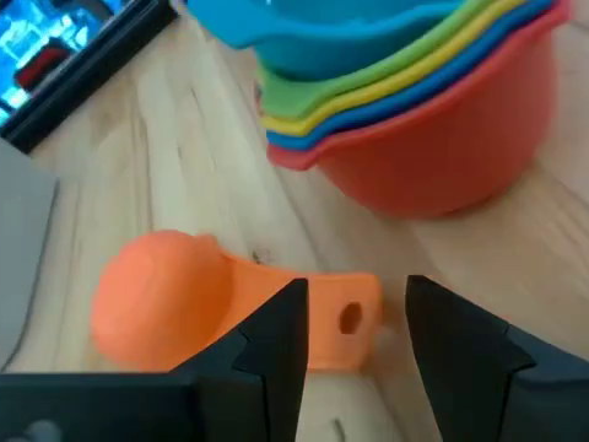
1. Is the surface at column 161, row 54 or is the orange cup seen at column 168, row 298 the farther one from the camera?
the surface at column 161, row 54
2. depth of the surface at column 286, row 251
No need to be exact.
~16 cm
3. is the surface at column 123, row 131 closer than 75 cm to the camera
yes
